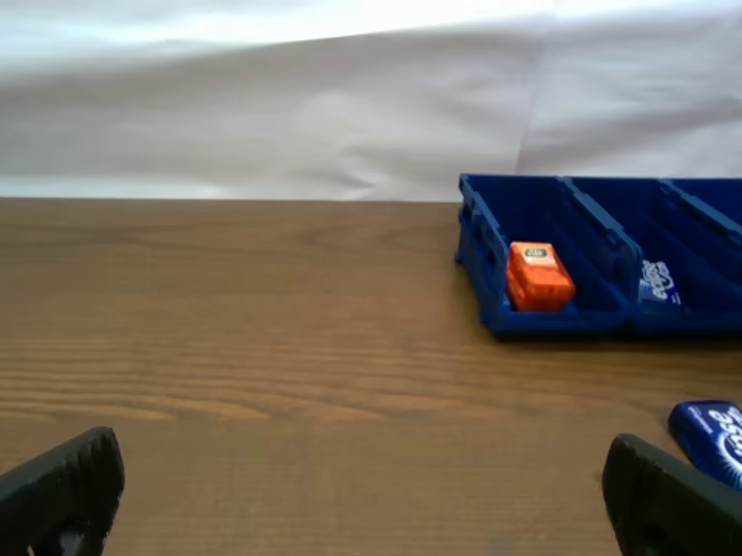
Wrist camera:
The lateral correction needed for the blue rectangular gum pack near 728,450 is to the right.
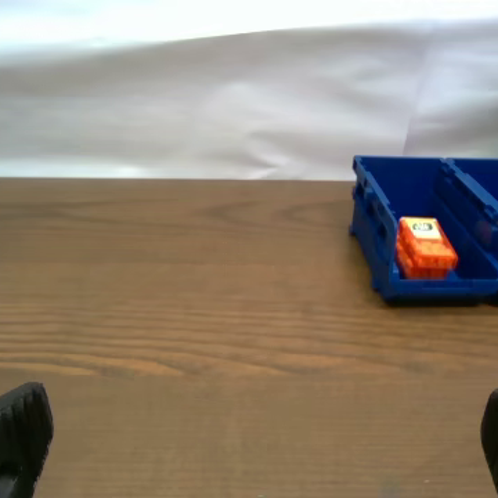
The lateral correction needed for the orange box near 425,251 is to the right.
